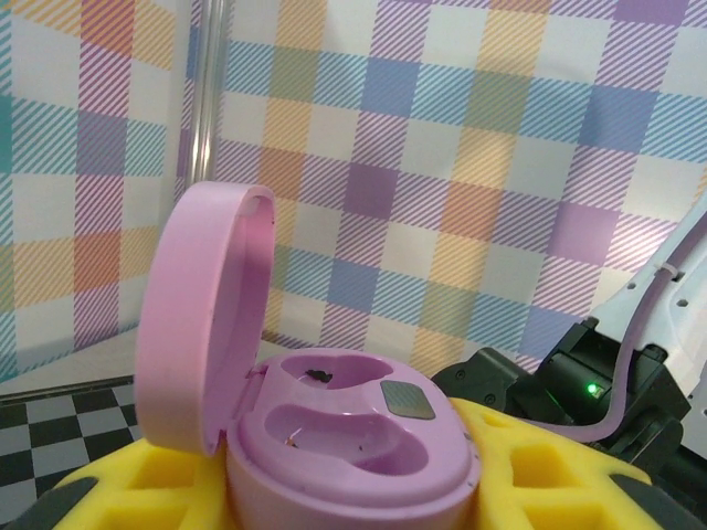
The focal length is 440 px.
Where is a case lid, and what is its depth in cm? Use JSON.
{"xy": [202, 317], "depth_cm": 5.2}
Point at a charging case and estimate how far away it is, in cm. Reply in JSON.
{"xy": [343, 441], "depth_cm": 7.1}
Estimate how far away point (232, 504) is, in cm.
6.1
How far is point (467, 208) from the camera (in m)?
0.727
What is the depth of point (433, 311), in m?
0.771
